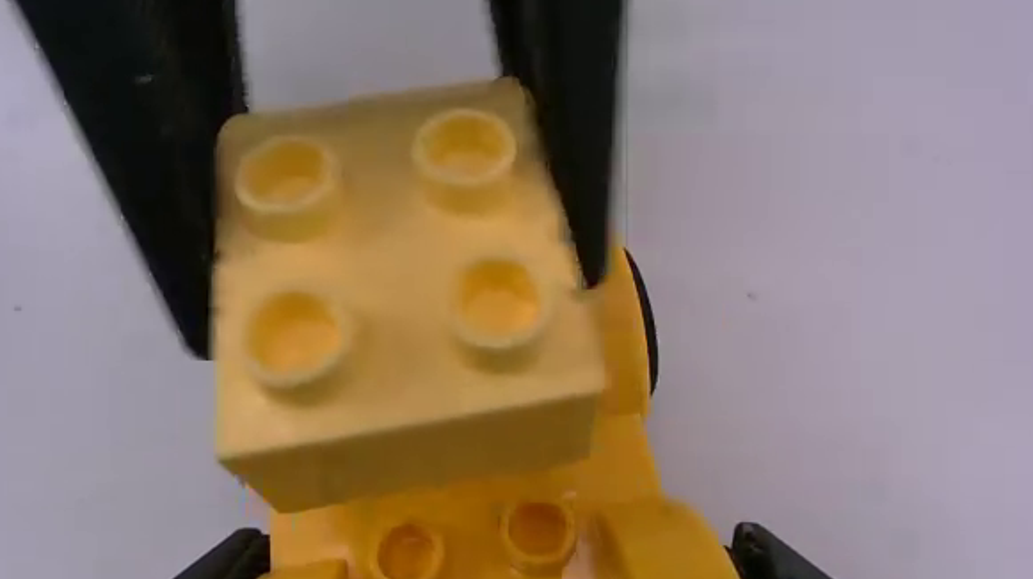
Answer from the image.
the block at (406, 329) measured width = 3.2cm
